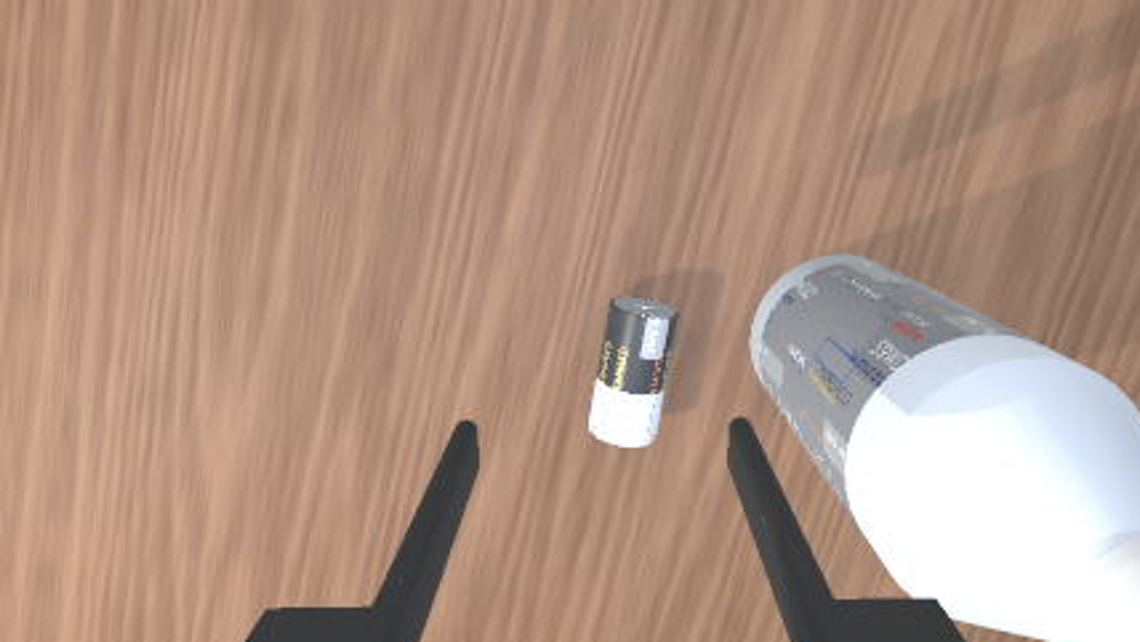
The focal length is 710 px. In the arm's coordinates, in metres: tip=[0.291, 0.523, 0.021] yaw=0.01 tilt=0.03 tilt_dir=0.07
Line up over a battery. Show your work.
Battery: at (632, 371)
Where the gripper would land: (593, 308)
Offset right in the image ≈ 0.014 m
Offset up in the image ≈ -0.016 m
Image right, in the arm's axes = (cos(yaw), sin(yaw)) = (cos(0.01), sin(0.01)) = (1.000, 0.010)
Image up, in the arm's axes = (-sin(yaw), cos(yaw)) = (-0.010, 1.000)
Move = offset right × image right + offset up × image up = 0.014 × (1.000, 0.010) + (-0.016) × (-0.010, 1.000) = (0.014, -0.016) m
Target = tip + move = (0.291, 0.523) + (0.014, -0.016) = (0.305, 0.507) m
Distance to move = √(0.014² + (-0.016)²) = 0.021 m
Already lined up (within 0.02 m)? 0.021 ≥ 0.02, so no
